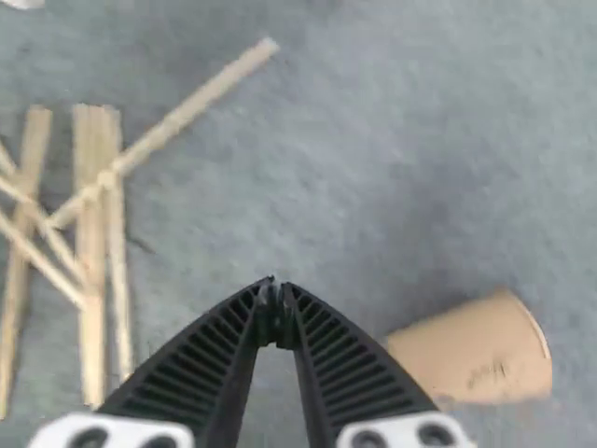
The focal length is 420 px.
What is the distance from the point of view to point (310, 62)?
1.024 feet

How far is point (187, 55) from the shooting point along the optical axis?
294 millimetres

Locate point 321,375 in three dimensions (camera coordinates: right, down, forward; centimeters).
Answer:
(0.3, 3.3, 9.1)

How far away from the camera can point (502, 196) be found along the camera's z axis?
336 mm

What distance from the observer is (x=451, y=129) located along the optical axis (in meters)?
0.331

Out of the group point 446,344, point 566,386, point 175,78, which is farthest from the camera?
point 566,386

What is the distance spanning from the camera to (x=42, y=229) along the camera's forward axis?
263 mm

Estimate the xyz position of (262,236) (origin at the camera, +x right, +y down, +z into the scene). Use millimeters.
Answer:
(-32, 8, 293)

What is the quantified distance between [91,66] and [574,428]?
447 millimetres

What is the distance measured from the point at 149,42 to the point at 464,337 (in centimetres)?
28.4

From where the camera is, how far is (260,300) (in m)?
0.120

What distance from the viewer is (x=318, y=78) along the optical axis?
0.312 metres

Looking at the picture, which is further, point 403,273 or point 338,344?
point 403,273

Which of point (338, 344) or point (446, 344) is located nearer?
point (338, 344)

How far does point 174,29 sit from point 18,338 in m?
0.224

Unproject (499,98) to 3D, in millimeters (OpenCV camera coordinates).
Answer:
(156, -102, 343)

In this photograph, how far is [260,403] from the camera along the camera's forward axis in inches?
11.10

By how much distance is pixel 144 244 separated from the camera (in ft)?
0.905

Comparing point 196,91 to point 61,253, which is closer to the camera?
point 61,253

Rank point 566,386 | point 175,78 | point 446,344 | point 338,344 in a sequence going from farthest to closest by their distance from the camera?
1. point 566,386
2. point 175,78
3. point 446,344
4. point 338,344

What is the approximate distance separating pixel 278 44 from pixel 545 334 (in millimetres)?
304

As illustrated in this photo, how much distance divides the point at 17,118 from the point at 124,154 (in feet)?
0.223

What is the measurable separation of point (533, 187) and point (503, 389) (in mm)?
169
